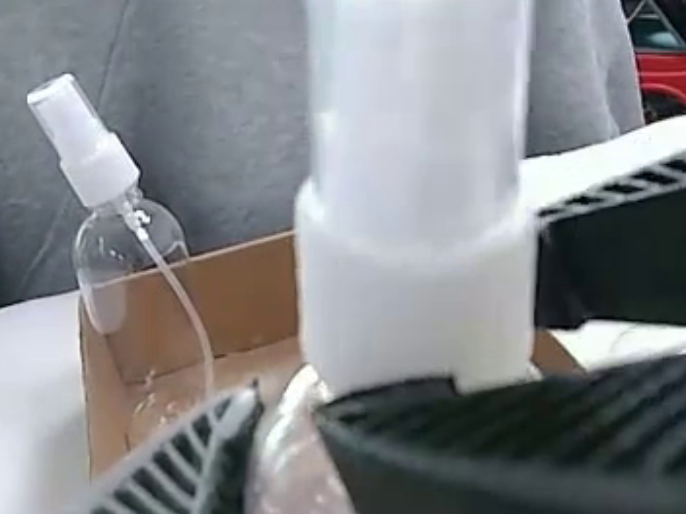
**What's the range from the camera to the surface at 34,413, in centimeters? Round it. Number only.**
41

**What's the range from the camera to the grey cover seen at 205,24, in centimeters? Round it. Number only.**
50

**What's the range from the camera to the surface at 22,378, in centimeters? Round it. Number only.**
44

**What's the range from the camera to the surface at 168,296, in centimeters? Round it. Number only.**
35

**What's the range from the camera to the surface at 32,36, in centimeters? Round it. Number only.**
49

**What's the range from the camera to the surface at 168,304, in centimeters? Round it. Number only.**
35

